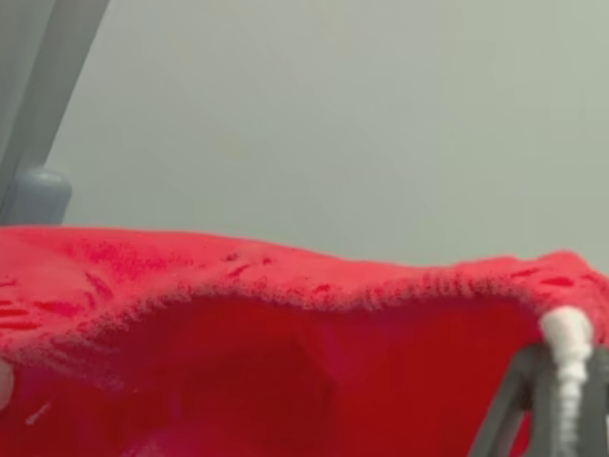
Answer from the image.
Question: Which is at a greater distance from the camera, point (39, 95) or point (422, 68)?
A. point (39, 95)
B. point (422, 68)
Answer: B

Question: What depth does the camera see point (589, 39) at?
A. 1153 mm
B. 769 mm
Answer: B

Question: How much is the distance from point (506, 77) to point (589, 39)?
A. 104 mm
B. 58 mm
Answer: A

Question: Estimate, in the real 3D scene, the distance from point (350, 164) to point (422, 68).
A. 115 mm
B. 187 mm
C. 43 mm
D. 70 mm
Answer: A

